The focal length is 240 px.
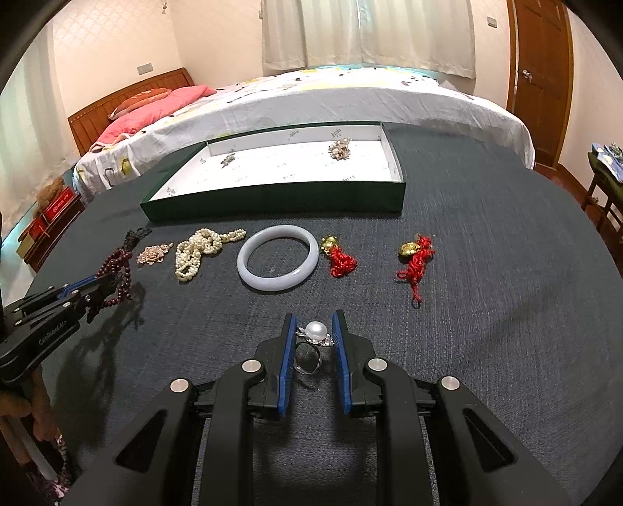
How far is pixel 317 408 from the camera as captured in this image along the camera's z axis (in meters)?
0.118

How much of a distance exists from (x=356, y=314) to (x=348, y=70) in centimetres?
169.4

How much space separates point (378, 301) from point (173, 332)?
0.160 meters

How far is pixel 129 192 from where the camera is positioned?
1.292 ft

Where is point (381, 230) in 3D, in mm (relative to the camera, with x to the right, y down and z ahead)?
(60, -27, 209)

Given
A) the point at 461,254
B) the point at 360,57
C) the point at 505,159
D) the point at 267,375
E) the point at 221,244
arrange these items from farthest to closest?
the point at 360,57 → the point at 505,159 → the point at 221,244 → the point at 461,254 → the point at 267,375

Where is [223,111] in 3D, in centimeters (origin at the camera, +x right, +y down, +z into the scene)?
(-25.7, -42.1, 54.4)

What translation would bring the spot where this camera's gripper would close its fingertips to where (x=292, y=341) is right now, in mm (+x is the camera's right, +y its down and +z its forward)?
(-10, -3, -35)

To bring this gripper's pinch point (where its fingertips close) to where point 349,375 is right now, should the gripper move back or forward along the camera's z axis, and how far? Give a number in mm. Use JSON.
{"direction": "back", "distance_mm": 57}

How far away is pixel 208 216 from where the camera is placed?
259 millimetres

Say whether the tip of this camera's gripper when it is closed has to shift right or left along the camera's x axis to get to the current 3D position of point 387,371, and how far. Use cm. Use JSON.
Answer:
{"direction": "right", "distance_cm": 2.3}

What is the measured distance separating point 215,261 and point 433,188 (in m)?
0.252

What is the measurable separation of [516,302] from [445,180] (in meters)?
0.186

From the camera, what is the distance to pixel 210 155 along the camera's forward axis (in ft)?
1.333

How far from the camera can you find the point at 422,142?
0.368 meters

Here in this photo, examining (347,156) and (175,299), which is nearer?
(175,299)

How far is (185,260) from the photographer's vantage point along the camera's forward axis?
20.5 cm

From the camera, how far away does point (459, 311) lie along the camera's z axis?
144 mm

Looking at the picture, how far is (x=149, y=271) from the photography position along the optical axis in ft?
0.697

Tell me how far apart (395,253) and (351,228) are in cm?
4.8

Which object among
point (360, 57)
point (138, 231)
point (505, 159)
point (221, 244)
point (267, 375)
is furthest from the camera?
point (360, 57)

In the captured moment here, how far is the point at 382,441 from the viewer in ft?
0.158

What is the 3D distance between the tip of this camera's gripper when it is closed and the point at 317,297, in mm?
41

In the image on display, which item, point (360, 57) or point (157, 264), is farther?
point (360, 57)

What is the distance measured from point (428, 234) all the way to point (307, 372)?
0.156 metres

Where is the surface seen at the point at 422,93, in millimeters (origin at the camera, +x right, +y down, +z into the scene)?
(245, -379, 403)
